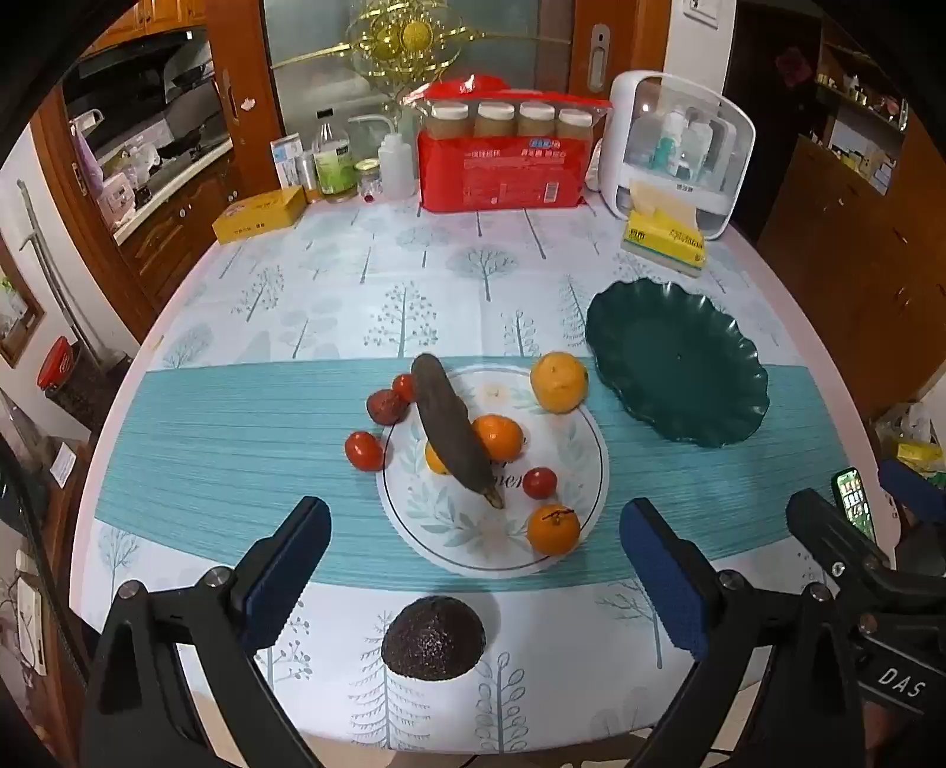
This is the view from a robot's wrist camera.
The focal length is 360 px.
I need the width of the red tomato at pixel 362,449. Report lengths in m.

0.032 m

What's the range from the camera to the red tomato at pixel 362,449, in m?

0.282 m

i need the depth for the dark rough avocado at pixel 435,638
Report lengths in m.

0.183 m

